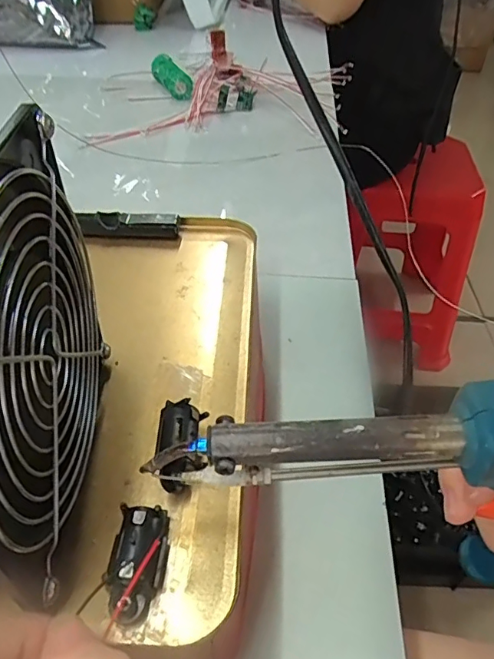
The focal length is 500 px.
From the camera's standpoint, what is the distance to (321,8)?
86.3cm

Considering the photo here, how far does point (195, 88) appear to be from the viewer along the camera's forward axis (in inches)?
24.12

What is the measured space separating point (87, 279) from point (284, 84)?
1.609 ft

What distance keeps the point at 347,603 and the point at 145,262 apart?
20.9 centimetres

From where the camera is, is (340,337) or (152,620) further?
(340,337)

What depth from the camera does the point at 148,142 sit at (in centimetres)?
54.6

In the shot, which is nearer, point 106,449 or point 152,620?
point 152,620

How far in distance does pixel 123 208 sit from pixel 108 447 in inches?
14.06

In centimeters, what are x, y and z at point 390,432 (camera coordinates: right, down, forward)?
(4.5, 3.2, 15.8)

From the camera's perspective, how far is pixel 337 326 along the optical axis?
1.154 feet

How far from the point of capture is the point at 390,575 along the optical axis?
225mm

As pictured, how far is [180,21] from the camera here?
0.848 metres

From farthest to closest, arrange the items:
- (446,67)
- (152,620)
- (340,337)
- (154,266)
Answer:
(446,67), (340,337), (154,266), (152,620)

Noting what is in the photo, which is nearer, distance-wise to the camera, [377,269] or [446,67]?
[446,67]

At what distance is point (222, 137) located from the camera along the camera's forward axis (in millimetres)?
559

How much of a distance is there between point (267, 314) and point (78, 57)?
0.633 metres

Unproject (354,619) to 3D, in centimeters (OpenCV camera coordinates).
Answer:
(4.7, 12.7, 22.0)

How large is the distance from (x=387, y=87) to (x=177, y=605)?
1.004 meters

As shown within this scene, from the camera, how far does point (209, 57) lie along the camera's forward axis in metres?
0.671

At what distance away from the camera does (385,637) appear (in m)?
0.215

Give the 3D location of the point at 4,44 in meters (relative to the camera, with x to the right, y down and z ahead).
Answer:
(-0.360, -0.424, 0.747)

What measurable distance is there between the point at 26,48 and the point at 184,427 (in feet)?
2.550

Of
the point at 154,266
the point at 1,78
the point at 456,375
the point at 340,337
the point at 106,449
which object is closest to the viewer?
the point at 106,449
